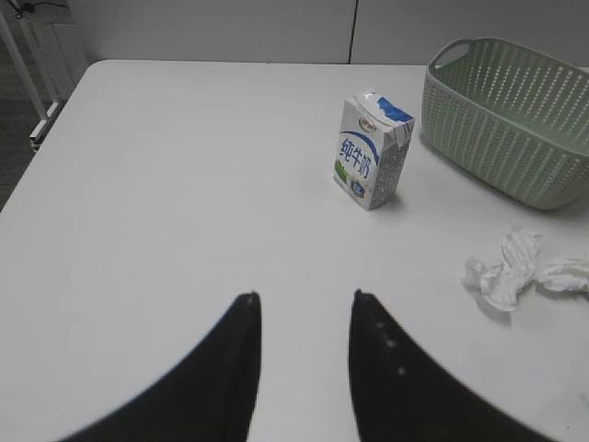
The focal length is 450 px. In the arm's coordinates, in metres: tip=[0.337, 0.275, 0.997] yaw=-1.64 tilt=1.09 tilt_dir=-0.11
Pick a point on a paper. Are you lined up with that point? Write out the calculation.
Paper: at (508, 273)
Spot straight below the gripper: below the image
Offset right in the image ~ 0.218 m
Offset up in the image ~ 0.192 m
Image right, in the arm's axes = (cos(yaw), sin(yaw)) = (cos(-1.64), sin(-1.64)) = (-0.069, -0.998)
Image up, in the arm's axes = (-sin(yaw), cos(yaw)) = (0.998, -0.069)
Move = offset right * image right + offset up * image up = 0.218 * (-0.069, -0.998) + 0.192 * (0.998, -0.069) = (0.177, -0.231) m
Goal = tip + move = (0.337, 0.275) + (0.177, -0.231) = (0.514, 0.044) m
Distance to move = sqrt(0.177**2 + (-0.231)**2) = 0.291 m
Lined up (within 0.02 m)? 0.291 >= 0.02, so no
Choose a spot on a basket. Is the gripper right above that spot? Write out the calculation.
Basket: at (515, 129)
Spot straight below the gripper: below the image
Offset right in the image ~ 0.223 m
Offset up in the image ~ 0.302 m
Image right, in the arm's axes = (cos(yaw), sin(yaw)) = (cos(-1.64), sin(-1.64)) = (-0.069, -0.998)
Image up, in the arm's axes = (-sin(yaw), cos(yaw)) = (0.998, -0.069)
Move = offset right * image right + offset up * image up = 0.223 * (-0.069, -0.998) + 0.302 * (0.998, -0.069) = (0.286, -0.243) m
Goal = tip + move = (0.337, 0.275) + (0.286, -0.243) = (0.623, 0.032) m
Distance to move = sqrt(0.286**2 + (-0.243)**2) = 0.375 m
Lined up (within 0.02 m)? 0.375 >= 0.02, so no
